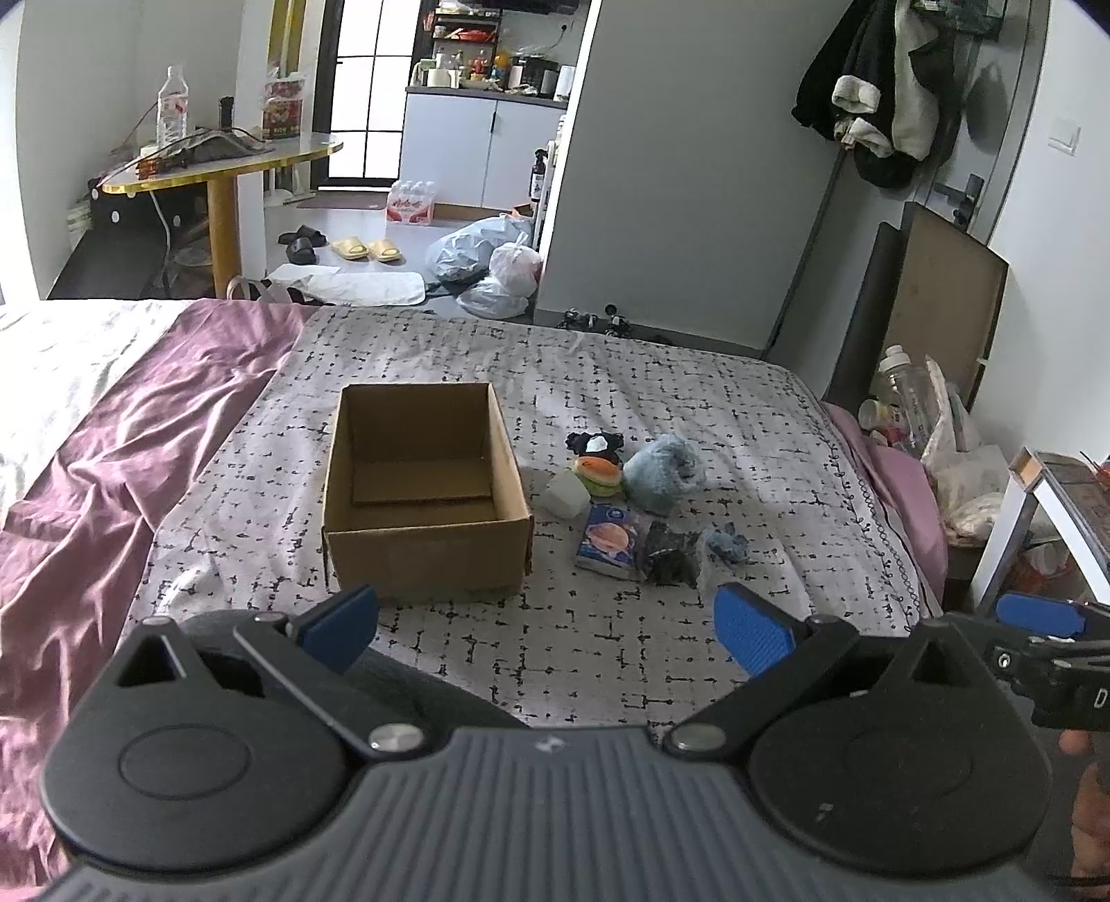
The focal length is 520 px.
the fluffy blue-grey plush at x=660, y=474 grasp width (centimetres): 6.4
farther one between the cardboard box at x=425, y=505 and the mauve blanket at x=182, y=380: mauve blanket
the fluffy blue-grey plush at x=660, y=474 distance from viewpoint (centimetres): 49.7
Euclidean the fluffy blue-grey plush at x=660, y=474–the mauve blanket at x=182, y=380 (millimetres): 629
